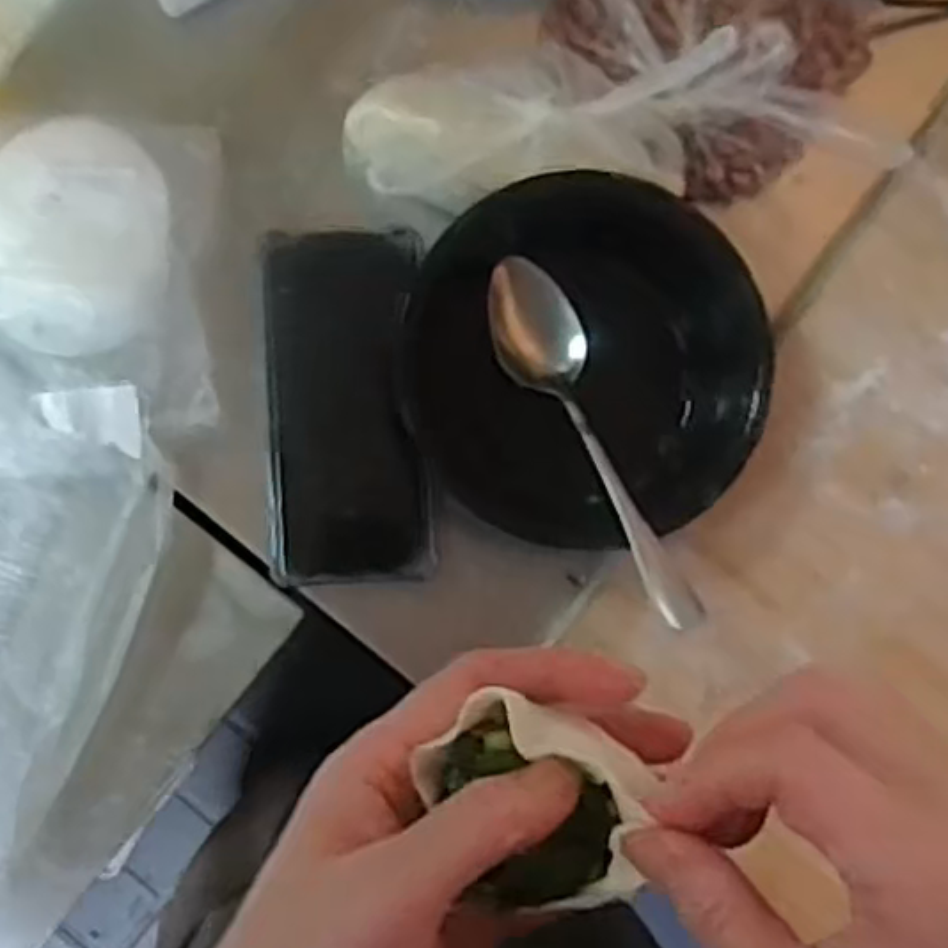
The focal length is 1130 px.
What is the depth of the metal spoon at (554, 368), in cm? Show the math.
Opposite edges: (500, 262), (684, 631)
Actual span across the view ~ 18.8 cm
Span in pixels = sqrt((684 - 500)**2 + (631 - 262)**2) = 412 px
Distance = focal length * actual span / span in pixels = 1130 * 18.8 / 412 = 51.6 cm
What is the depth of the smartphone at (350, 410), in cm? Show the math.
Opposite edges: (341, 231), (355, 585)
Actual span across the view ~ 16.7 cm
Span in pixels = sqrt((355 - 341)**2 + (585 - 231)**2) = 354 px
Distance = focal length * actual span / span in pixels = 1130 * 16.7 / 354 = 53.3 cm
